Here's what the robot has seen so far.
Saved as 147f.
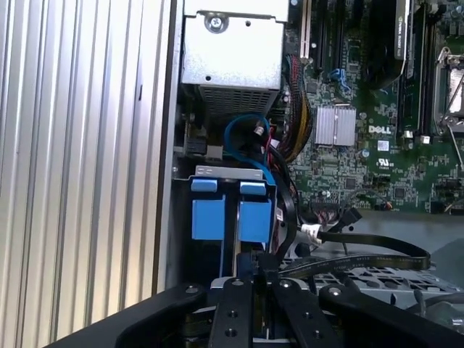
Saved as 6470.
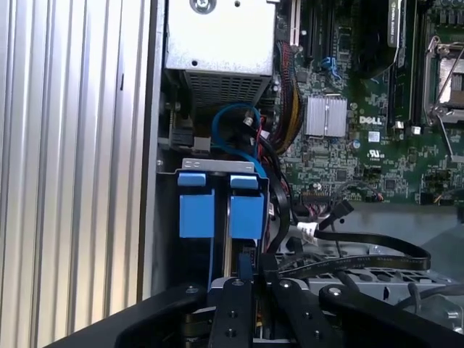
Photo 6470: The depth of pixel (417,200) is 32.6 cm.
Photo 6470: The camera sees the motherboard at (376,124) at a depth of 31.9 cm.
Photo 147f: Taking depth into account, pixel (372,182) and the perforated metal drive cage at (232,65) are 22.9 cm apart.
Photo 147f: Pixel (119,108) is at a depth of 34.1 cm.
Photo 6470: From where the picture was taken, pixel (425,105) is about 32.0 cm away.
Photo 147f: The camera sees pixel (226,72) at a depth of 17.8 cm.
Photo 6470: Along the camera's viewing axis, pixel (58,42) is 31.7 cm out.
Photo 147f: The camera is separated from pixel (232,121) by 24.6 cm.
